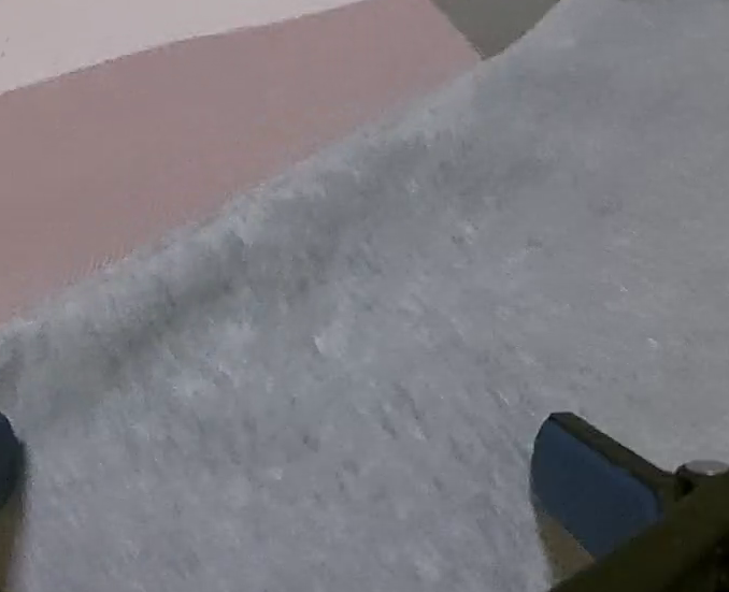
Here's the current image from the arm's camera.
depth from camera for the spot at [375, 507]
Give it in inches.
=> 6.0 in or so.
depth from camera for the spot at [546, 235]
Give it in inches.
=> 7.6 in or so.
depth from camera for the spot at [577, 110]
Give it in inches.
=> 8.4 in or so.
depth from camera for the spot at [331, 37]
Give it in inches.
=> 9.1 in or so.
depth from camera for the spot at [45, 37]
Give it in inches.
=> 8.3 in or so.
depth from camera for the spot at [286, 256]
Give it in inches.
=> 6.8 in or so.
